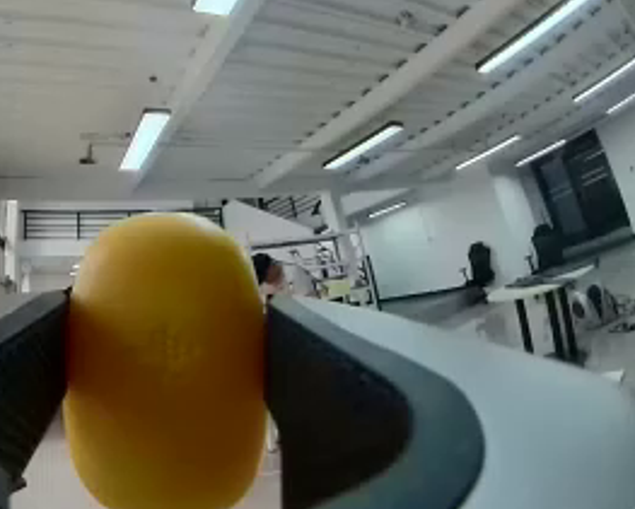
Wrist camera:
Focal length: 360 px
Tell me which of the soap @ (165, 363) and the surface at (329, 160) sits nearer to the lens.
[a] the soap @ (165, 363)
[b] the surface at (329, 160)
a
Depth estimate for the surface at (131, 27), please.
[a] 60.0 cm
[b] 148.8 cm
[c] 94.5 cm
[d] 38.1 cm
b
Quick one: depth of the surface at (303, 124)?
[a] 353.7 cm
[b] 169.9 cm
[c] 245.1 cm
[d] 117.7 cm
a
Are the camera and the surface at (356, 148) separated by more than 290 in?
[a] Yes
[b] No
b
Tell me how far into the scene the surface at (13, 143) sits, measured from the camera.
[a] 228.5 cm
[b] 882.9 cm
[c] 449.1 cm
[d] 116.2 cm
a
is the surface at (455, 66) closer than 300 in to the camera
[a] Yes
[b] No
a
